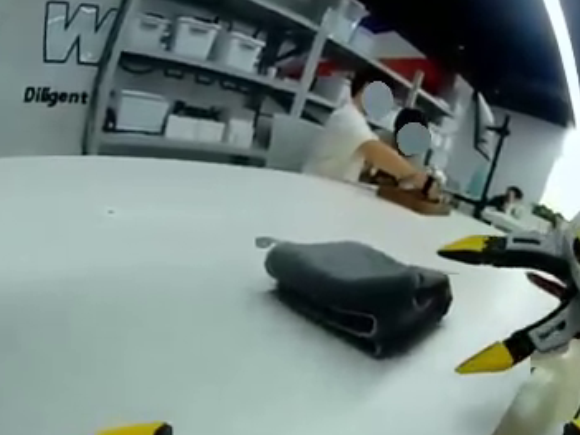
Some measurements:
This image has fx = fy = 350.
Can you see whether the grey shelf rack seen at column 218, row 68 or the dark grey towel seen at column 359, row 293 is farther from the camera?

The grey shelf rack is the farther one.

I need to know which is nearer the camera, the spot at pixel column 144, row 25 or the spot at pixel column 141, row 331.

The spot at pixel column 141, row 331, by the look of it.

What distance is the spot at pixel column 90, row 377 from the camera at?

0.7 feet or so.

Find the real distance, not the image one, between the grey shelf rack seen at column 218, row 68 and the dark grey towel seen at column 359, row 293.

Just about 7.4 feet.

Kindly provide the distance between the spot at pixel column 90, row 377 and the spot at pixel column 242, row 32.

Estimated: 10.5 feet.

